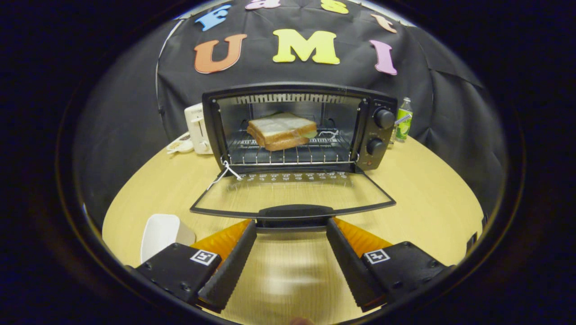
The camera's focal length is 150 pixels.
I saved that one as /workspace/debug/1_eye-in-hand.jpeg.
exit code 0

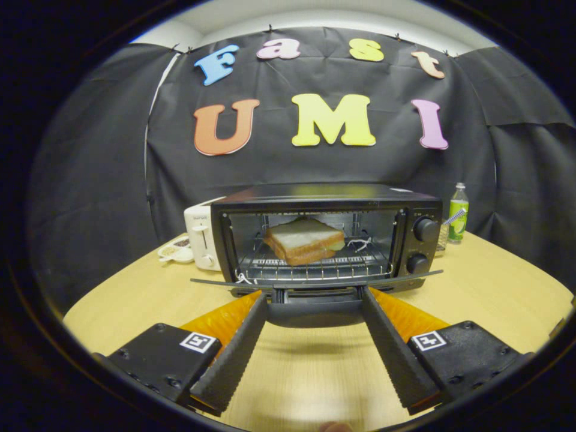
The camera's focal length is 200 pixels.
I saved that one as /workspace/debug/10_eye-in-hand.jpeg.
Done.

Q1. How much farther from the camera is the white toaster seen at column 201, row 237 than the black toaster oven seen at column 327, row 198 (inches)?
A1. It's 5.7 inches farther away.

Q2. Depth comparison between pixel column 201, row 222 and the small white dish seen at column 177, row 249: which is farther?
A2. The small white dish seen at column 177, row 249 is deeper.

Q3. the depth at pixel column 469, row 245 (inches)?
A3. Roughly 15.6 inches.

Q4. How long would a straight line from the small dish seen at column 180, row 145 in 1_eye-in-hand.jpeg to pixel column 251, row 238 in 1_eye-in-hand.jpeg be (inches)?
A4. They're about 19.0 inches apart.

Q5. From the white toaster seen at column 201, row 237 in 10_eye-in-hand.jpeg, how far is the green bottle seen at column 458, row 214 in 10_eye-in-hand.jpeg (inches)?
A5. roughly 22.4 inches

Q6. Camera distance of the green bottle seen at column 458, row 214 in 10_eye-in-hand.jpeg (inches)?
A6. About 12.7 inches from the camera.

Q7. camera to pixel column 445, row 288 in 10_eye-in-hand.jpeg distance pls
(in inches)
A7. I'd say 10.0 inches.

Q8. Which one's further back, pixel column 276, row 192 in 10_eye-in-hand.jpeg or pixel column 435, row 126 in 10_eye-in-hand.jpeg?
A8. Pixel column 435, row 126 in 10_eye-in-hand.jpeg sits farther back.

